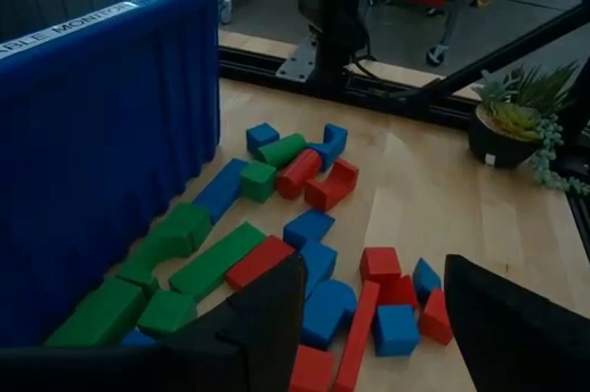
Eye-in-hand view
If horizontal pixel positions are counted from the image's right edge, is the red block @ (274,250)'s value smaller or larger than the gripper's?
Larger.
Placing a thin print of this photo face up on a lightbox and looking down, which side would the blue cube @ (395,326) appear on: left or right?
Right.
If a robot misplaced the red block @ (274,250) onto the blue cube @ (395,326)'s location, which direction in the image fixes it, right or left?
Left.
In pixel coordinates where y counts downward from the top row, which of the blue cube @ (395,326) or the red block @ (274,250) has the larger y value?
The blue cube.
